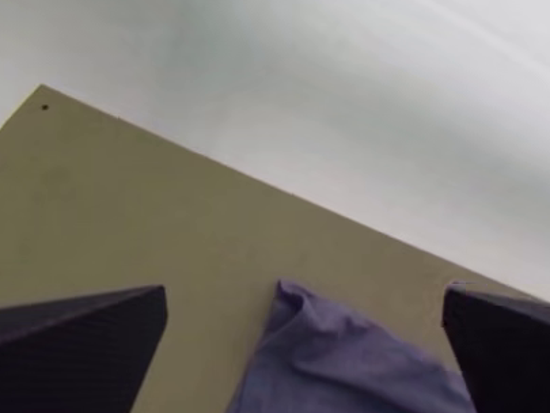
The surface at (204, 118) from the surface at (374, 273), distance in centimetres? Round it.

23

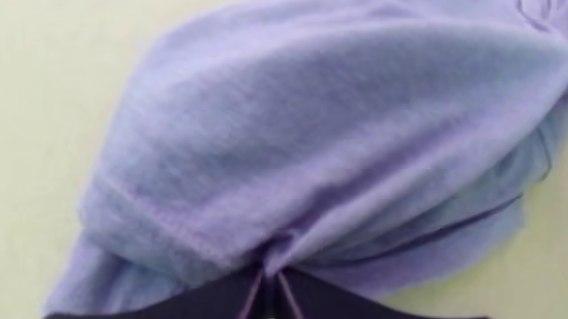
The t-shirt seen at (327, 126) from the surface at (257, 230), distance in centimetres? Round it.

4

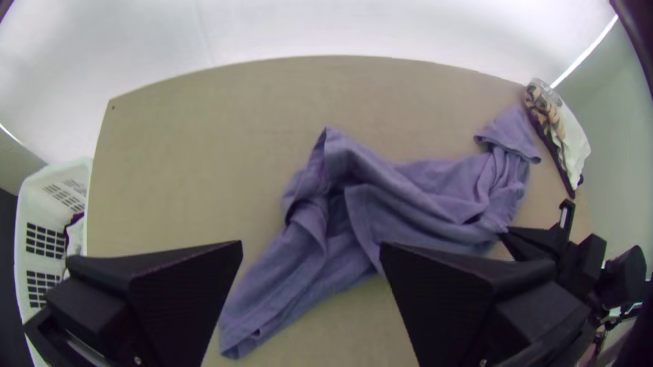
The surface at (215, 341) from the surface at (392, 233), distance in centimetres? Round it.

23

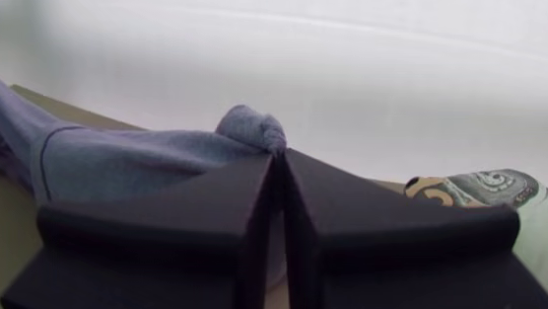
The surface at (404, 119) from the surface at (387, 40), distance in centimetres? Round it.

13

